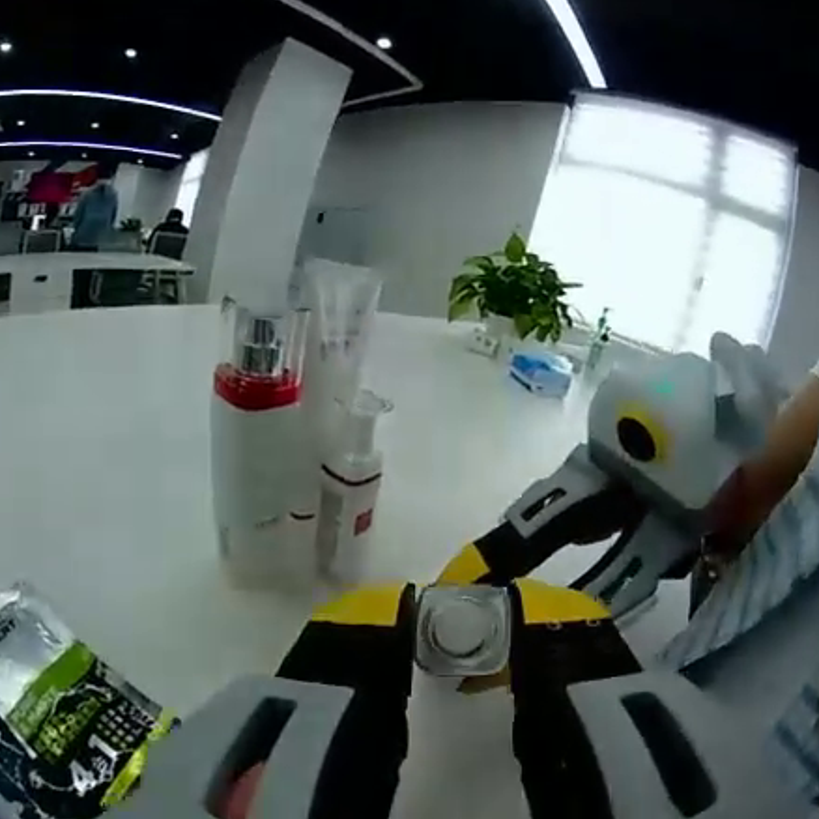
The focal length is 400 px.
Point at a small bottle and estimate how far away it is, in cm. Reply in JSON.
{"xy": [350, 472], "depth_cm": 20.4}
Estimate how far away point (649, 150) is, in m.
1.935
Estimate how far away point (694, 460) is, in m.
0.146
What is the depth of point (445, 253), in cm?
260.8
